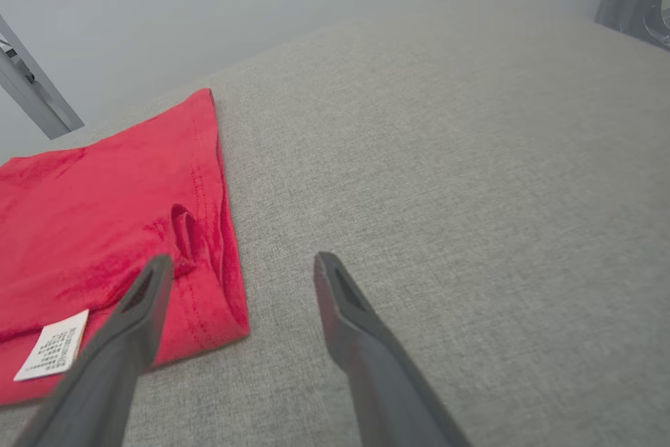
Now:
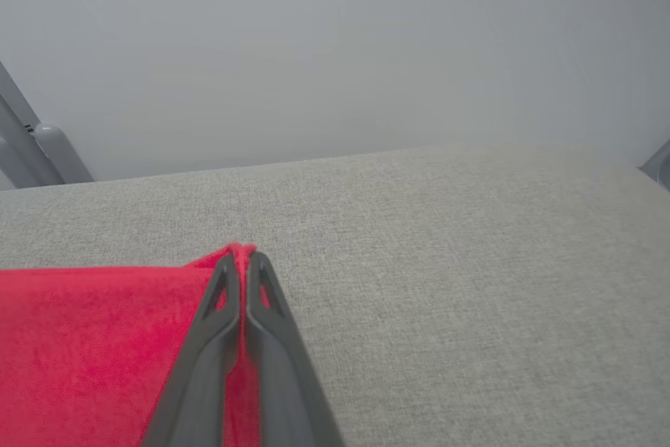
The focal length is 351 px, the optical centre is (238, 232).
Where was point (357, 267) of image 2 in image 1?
[273, 71]
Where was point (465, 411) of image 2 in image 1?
[327, 92]
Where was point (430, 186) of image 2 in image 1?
[319, 31]
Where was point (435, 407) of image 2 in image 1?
[311, 96]
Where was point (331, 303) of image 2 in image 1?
[258, 86]
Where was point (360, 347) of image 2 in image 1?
[272, 93]
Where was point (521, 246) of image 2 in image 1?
[369, 31]
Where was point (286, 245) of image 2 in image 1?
[234, 79]
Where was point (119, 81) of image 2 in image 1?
[131, 82]
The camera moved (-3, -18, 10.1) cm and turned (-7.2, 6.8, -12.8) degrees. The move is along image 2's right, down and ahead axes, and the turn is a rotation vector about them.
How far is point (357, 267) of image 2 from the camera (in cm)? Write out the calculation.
Same point in image 1: (273, 71)
Lens distortion: small
Without the rotation = (273, 71) rotated by (7.2, -6.8, 12.8) degrees = (274, 25)
Disparity in y = 25 - 267 = -242 px
Pixels from centre = 25 - 232 = -207 px
Depth = (focal length * move down - pixels from centre * move ahead) / disparity = (351 * (-18) - (-207) * 10.1) / (-242) = (-6318 - (-2090.7)) / (-242) = -4227.3 / (-242) = 17.5 cm
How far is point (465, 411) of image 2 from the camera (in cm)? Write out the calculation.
Same point in image 1: (327, 92)
Lens distortion: small
Without the rotation = (327, 92) rotated by (7.2, -6.8, 12.8) degrees = (322, 63)
Disparity in y = 63 - 411 = -348 px
Pixels from centre = 63 - 232 = -169 px
Depth = (focal length * move down - pixels from centre * move ahead) / disparity = (351 * (-18) - (-169) * 10.1) / (-348) = (-6318 - (-1706.9)) / (-348) = -4611.1 / (-348) = 13.3 cm
